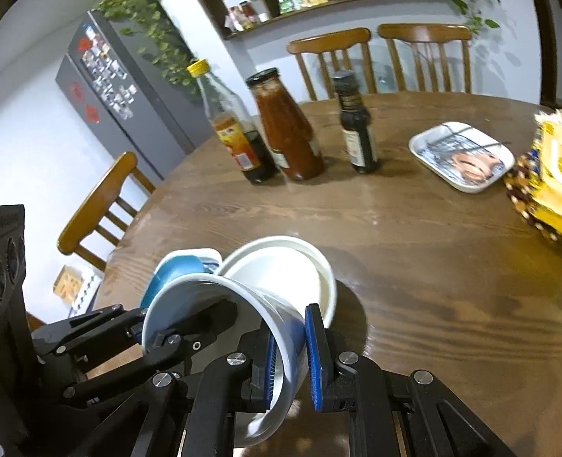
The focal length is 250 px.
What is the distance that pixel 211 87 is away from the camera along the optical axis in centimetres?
32.7

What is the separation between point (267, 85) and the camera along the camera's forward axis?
11.58 inches

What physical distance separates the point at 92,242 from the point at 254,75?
1884mm

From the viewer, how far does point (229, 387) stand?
2.43 inches

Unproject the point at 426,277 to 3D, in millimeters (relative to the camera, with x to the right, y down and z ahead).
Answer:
(153, 49, 223)

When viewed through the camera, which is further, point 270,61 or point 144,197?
point 144,197

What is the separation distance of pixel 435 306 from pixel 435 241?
0.08m

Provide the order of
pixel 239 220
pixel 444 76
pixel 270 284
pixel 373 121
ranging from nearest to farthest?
pixel 270 284 < pixel 239 220 < pixel 373 121 < pixel 444 76

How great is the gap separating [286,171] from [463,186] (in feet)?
0.88

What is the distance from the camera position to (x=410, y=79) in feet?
3.04

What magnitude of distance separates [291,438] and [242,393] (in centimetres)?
18.1

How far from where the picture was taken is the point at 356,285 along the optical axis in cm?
25.2

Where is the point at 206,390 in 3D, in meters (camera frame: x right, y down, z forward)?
(-0.023, 0.047, 0.059)

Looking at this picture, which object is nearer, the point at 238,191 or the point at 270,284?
the point at 270,284

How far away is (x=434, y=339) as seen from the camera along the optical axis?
0.18 meters

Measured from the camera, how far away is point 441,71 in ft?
2.60

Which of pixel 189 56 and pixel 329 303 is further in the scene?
pixel 189 56

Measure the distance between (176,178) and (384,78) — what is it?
117.4cm

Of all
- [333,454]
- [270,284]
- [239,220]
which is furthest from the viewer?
[239,220]

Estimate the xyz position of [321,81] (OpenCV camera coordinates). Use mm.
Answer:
(213, -809, 1164)

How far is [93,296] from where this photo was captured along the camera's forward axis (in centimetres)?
131.3

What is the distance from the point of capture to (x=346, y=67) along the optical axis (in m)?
1.00

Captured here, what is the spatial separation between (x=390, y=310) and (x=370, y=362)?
17.1 cm
